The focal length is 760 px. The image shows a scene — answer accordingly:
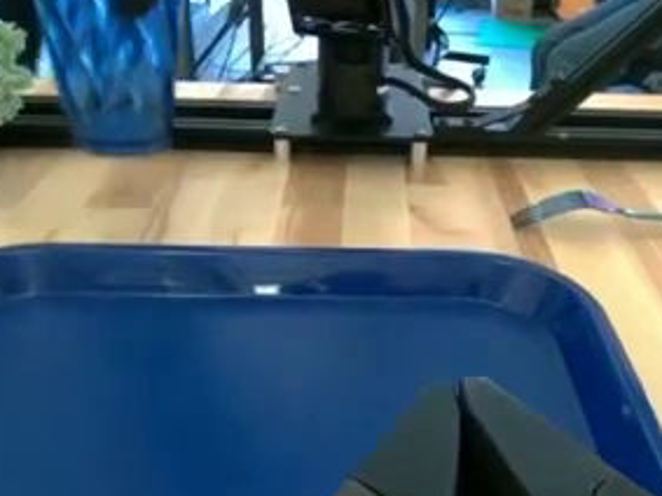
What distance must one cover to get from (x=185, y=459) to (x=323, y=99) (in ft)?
1.21

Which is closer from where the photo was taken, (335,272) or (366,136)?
(335,272)

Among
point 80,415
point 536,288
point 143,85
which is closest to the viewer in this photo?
point 80,415

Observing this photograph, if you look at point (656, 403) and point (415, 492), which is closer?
point (415, 492)

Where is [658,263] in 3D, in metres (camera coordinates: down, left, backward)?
(0.009, -0.201, -0.451)

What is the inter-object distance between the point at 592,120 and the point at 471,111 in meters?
0.10

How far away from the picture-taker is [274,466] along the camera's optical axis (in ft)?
0.99

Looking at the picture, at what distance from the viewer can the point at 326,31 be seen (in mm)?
580

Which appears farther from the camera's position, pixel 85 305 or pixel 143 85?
pixel 143 85

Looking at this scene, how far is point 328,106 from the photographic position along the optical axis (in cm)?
60.8

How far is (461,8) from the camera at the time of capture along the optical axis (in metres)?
3.59

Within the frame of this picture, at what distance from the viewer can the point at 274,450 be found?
31.1 cm

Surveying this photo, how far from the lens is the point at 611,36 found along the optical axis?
56.8 centimetres

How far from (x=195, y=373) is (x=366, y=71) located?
1.040 ft

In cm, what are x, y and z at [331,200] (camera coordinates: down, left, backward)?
(-3.3, -0.1, -53.2)

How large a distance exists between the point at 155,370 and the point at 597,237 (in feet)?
0.95

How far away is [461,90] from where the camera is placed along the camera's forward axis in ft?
2.09

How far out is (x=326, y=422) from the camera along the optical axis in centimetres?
32.5

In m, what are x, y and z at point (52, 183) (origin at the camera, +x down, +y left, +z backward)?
(-0.045, 0.197, -0.555)

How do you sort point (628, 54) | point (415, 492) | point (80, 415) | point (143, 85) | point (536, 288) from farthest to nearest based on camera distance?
point (628, 54)
point (143, 85)
point (536, 288)
point (80, 415)
point (415, 492)

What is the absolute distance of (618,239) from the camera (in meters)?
0.48

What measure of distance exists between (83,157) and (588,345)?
41.4 cm

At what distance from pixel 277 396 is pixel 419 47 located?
0.35m
